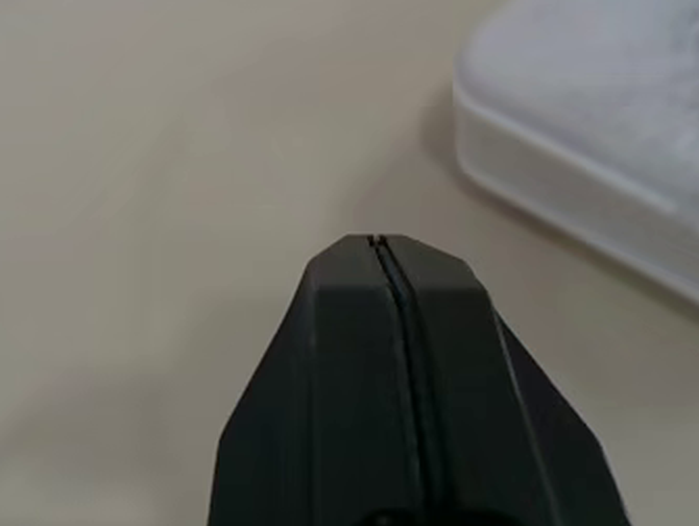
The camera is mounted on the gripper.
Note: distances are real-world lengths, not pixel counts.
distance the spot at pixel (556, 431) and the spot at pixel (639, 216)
Approximately 8.0 cm.
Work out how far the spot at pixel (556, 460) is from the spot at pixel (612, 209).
Approximately 8.5 cm.
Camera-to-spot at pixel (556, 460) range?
Approximately 6.4 cm.
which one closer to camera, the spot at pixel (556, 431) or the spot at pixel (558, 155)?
The spot at pixel (556, 431).
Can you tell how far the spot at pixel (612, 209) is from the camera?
Approximately 14.0 cm.
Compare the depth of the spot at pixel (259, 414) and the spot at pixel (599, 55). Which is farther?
The spot at pixel (599, 55).
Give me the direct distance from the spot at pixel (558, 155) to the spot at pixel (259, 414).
Approximately 9.0 cm.
